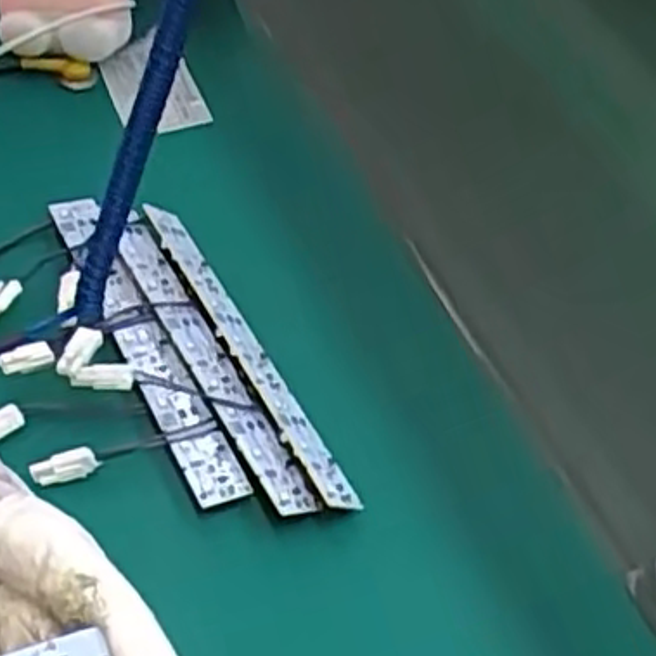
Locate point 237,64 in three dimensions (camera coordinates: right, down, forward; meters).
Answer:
(-0.051, -0.149, 0.605)

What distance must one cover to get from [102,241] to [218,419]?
127 mm

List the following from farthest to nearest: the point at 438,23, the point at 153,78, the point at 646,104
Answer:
the point at 646,104
the point at 438,23
the point at 153,78

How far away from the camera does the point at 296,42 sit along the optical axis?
1.959 ft

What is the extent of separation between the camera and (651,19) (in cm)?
72.4

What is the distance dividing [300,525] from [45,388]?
0.125m

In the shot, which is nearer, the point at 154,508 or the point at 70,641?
the point at 70,641

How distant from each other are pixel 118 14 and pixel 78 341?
25.4cm

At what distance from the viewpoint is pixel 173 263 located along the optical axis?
0.525 m

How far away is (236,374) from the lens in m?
0.479

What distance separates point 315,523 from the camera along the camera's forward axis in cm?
44.5

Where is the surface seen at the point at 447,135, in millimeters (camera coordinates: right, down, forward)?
(75, -122, 680)

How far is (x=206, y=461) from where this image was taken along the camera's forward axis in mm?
451

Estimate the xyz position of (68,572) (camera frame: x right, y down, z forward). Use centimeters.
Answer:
(-5.5, 5.2, 22.2)

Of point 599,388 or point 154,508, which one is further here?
point 599,388

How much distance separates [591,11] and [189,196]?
0.278 metres

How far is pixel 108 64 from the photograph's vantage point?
0.652m

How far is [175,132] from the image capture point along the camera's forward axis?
0.631 m

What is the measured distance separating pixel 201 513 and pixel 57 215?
7.38 inches

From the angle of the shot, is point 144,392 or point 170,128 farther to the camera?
point 170,128

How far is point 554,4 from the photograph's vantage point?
659 mm

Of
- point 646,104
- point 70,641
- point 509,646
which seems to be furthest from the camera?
point 646,104

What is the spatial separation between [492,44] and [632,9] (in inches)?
4.80
